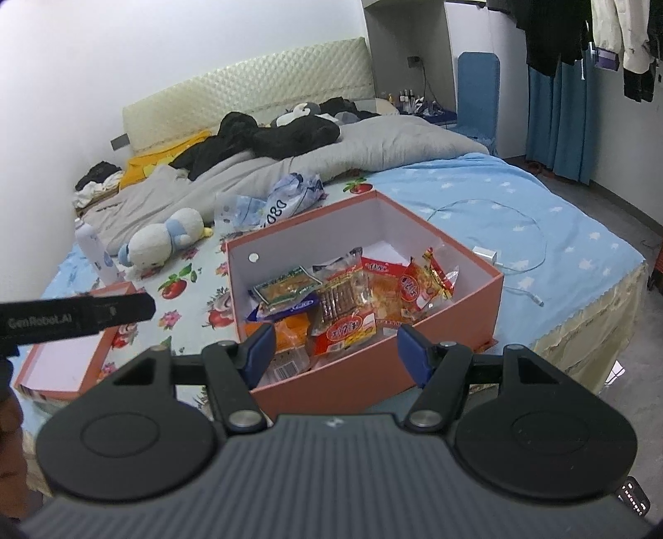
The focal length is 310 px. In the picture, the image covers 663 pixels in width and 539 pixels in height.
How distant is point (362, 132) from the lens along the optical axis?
43.84 inches

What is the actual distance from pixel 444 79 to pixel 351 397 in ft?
7.005

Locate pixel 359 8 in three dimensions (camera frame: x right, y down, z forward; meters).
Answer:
(0.172, -1.820, 1.706)

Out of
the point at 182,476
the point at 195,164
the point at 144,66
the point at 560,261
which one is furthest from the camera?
the point at 144,66

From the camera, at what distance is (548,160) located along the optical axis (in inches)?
75.74

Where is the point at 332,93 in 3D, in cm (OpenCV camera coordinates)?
(-3.0, -114.9, 195.2)

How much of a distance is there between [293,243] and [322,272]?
0.104m

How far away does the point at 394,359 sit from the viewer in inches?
11.89

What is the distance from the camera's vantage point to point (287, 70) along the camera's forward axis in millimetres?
1816

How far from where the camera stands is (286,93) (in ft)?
6.237

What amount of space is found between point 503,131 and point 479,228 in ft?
6.185

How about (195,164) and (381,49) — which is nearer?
(195,164)

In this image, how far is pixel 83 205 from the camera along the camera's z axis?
1580mm

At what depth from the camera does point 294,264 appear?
1.985ft

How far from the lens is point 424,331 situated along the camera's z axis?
0.963 feet

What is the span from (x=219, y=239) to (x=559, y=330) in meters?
0.810

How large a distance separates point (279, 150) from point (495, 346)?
931 mm

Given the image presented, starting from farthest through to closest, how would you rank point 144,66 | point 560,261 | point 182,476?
1. point 144,66
2. point 560,261
3. point 182,476

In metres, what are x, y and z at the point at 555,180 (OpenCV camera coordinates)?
(1.689, -0.591, 1.868)

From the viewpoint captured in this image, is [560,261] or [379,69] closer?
[560,261]

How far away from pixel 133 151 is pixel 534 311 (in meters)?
2.512

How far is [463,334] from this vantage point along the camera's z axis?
1.080 feet

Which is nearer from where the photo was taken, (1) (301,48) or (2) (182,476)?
(2) (182,476)
